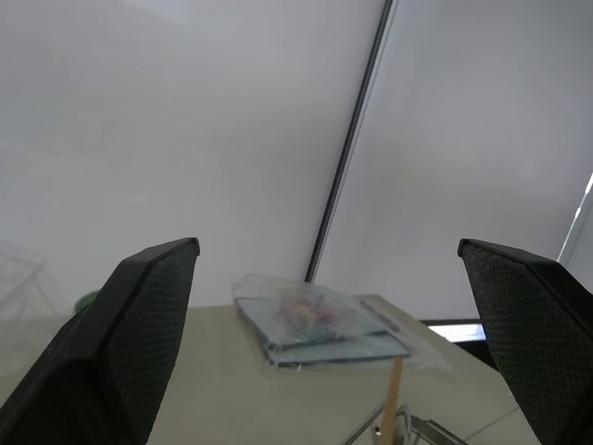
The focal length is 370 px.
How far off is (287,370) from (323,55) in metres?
0.616

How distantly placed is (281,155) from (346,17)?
1.063 ft

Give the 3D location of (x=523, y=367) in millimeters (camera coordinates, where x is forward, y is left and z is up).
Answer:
(75, -47, -30)

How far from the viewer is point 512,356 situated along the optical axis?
0.256 ft

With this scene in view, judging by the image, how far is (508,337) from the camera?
8.0cm

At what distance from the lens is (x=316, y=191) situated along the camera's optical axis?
823mm

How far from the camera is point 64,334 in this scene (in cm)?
6.1

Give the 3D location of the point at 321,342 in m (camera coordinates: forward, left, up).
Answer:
(0.587, -0.041, -0.191)

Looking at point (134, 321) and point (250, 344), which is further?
point (250, 344)

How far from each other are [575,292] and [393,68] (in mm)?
850

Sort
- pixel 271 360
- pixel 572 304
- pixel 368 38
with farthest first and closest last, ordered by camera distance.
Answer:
pixel 368 38 → pixel 271 360 → pixel 572 304

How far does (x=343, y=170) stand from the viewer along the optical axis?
33.02 inches

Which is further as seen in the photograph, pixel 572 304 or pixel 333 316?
pixel 333 316

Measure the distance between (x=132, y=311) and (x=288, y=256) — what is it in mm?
762

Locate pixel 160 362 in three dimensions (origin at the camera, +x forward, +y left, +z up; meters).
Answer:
(0.075, 0.028, -0.029)

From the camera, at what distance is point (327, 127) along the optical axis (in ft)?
2.626

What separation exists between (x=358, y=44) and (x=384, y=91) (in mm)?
115

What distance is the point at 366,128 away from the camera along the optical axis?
83.2 centimetres

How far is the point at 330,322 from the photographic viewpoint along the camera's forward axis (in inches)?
24.81

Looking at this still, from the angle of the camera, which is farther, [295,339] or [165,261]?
[295,339]

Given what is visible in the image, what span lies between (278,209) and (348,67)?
1.128ft

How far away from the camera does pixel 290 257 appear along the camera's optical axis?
32.58 inches

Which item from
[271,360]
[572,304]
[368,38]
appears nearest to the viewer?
[572,304]
